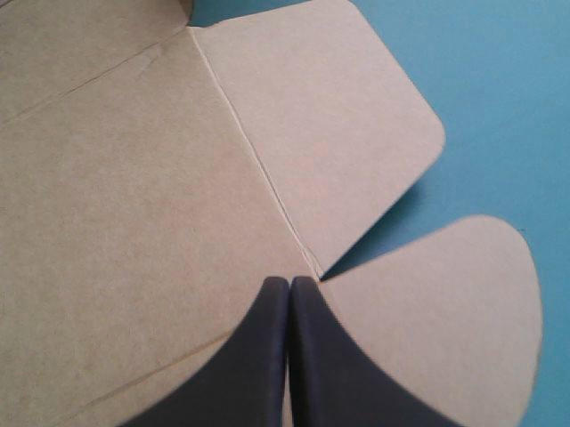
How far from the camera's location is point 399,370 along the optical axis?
0.206m

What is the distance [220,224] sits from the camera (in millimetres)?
237

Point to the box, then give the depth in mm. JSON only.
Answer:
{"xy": [107, 222], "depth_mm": 247}

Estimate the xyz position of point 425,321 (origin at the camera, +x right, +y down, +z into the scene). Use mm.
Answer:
(69, 63, 215)

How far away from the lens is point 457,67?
0.928 feet

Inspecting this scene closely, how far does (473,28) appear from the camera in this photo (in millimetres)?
295

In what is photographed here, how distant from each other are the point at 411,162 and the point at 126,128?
0.172 metres

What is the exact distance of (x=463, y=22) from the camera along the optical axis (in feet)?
0.979

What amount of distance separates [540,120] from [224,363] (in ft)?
0.830

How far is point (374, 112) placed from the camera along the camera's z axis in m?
0.263

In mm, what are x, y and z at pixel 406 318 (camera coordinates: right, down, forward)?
(60, 61, 216)

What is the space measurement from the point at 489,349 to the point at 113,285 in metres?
0.188

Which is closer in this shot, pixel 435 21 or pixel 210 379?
pixel 210 379

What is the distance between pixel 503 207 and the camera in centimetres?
24.0

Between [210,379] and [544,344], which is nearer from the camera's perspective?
[210,379]

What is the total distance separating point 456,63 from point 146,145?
0.202 meters

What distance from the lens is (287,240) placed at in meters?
0.229
